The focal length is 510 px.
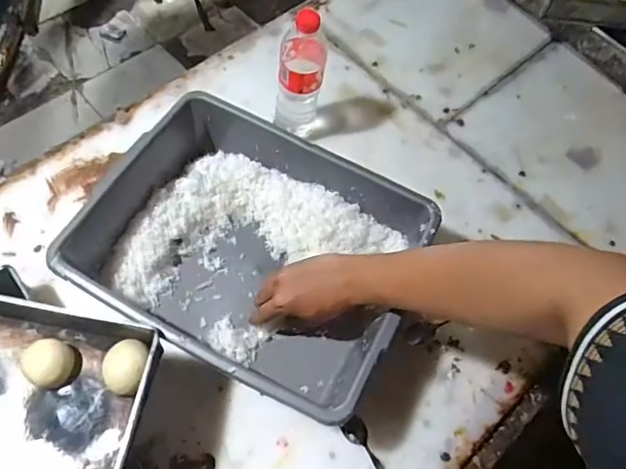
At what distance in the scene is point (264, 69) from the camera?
951mm

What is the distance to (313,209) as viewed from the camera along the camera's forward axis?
0.717m

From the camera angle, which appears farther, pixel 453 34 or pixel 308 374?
pixel 453 34

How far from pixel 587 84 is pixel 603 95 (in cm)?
3.7

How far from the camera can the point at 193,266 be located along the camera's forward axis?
0.719m

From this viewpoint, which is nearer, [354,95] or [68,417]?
[68,417]

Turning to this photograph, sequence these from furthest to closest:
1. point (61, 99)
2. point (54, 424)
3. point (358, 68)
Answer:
point (61, 99), point (358, 68), point (54, 424)

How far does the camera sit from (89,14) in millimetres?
2434

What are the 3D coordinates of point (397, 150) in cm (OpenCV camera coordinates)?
(14.4, -14.3, 87.2)

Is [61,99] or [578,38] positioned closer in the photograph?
[578,38]

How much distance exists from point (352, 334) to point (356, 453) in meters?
0.150

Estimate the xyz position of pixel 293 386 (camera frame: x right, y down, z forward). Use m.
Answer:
(-0.025, 0.195, 0.657)

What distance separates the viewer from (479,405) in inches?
26.25

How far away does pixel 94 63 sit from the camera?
2.231 metres

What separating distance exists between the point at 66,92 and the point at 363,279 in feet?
6.422

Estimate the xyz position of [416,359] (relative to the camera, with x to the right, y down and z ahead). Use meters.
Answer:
(0.142, 0.173, 0.702)

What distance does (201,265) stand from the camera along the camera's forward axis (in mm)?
721

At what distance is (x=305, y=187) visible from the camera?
737 mm

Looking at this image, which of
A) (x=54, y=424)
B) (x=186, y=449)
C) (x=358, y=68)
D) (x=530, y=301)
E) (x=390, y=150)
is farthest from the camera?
(x=358, y=68)

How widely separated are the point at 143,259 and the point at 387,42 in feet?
2.131

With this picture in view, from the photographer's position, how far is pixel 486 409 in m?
0.665

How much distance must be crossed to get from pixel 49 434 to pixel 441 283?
44.4 centimetres

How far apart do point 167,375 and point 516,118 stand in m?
0.732
